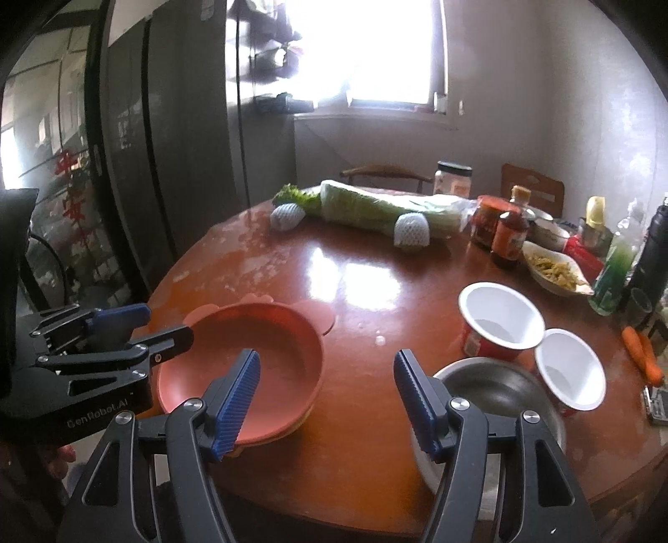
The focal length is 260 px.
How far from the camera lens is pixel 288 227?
498 mm

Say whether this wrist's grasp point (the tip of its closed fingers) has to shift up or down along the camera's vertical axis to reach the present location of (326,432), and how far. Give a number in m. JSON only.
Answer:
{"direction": "down", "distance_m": 0.088}

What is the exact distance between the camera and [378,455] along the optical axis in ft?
0.572

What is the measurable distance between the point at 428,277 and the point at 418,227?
3.34 inches

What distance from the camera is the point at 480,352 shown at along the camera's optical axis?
229mm

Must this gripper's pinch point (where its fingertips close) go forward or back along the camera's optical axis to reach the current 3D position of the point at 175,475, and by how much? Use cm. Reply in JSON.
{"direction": "back", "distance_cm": 8.6}

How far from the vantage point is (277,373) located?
0.206 m

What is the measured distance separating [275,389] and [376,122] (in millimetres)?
1426

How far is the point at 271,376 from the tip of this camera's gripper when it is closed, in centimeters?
9.9

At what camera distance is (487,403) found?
0.614 ft

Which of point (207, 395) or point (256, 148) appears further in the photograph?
point (256, 148)

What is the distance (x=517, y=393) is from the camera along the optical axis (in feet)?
0.570

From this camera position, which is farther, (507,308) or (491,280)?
(491,280)

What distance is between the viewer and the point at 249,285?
361 millimetres

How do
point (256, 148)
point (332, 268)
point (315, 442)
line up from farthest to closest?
point (256, 148) > point (332, 268) > point (315, 442)

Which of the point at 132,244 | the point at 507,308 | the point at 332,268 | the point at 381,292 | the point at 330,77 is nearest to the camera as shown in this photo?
the point at 507,308

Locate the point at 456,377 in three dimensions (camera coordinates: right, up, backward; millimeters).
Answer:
(108, -78, -189)

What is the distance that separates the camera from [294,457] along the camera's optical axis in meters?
0.174

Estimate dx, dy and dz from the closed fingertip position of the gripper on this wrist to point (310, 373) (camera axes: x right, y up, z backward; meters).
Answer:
(-0.016, -0.030, -0.060)

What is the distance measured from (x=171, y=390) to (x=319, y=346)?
5.54 inches

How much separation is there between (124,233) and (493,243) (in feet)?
5.879

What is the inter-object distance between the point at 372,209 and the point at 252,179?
2.416 feet

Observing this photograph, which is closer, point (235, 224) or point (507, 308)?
point (507, 308)

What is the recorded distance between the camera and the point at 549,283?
0.324m

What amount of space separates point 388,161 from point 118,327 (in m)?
1.445

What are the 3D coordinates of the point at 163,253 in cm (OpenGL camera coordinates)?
(-92.2, 18.0, -120.9)

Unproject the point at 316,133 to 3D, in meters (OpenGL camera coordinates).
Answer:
(-0.076, 0.866, -1.283)
